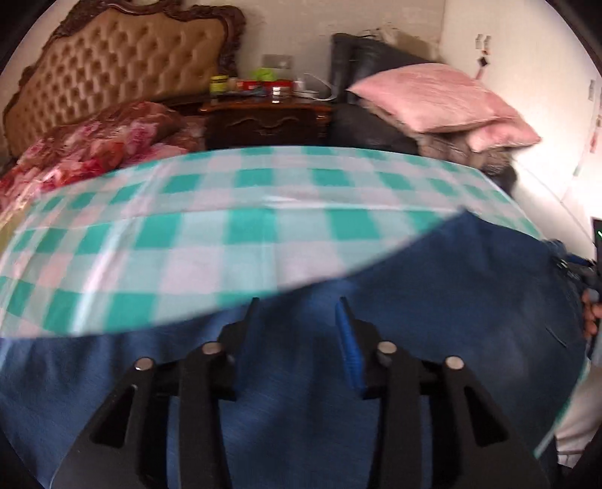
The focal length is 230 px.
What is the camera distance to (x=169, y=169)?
1.142 ft

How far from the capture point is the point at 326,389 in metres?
0.129

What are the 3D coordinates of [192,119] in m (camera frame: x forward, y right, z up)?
(0.958, -0.549, 0.648)

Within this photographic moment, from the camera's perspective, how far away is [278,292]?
0.573 ft

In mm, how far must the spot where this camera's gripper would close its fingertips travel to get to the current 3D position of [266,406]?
70

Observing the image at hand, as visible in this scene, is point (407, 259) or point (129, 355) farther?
point (407, 259)

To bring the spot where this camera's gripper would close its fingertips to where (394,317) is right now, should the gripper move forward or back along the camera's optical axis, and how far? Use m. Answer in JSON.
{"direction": "forward", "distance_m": 0.033}

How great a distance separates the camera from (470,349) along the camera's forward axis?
0.490 feet

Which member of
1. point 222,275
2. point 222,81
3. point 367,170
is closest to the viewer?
point 222,275

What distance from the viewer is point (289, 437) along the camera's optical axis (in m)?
0.106

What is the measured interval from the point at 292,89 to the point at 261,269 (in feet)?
3.644

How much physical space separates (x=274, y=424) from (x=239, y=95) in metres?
1.205

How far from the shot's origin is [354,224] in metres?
0.266

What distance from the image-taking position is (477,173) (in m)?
0.488

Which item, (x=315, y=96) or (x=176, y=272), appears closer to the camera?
(x=176, y=272)

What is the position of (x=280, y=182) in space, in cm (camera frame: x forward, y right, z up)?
(32.3, -2.9, 9.3)

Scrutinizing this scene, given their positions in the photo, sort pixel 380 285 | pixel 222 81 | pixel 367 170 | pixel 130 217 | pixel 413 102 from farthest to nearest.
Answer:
pixel 222 81
pixel 413 102
pixel 367 170
pixel 130 217
pixel 380 285

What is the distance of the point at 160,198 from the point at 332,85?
1078 millimetres

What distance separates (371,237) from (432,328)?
122 millimetres

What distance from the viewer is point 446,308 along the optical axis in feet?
0.560

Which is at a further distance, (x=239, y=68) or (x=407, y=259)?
(x=239, y=68)

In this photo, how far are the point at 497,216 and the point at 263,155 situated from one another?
18.39 inches

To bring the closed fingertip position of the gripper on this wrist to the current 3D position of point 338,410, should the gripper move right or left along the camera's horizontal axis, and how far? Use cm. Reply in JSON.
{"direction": "right", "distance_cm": 2.5}

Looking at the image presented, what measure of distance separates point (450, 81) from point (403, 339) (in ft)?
3.083

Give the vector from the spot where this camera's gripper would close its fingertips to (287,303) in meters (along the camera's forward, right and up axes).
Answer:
(0.037, -0.009, -0.007)

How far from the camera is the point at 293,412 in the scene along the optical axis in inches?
4.63

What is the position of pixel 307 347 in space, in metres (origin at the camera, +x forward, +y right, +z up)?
(0.148, 0.005, -0.069)
